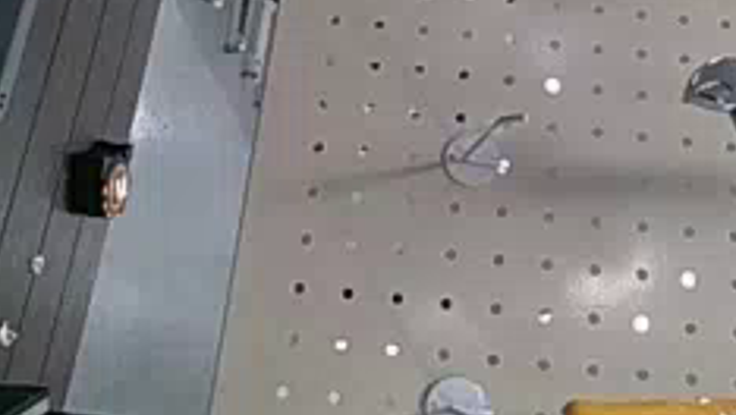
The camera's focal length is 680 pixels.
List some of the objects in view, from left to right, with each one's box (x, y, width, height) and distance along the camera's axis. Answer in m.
small black object: [66, 141, 66, 79], 0.780 m
metal pegboard hook: [440, 113, 88, 72], 0.421 m

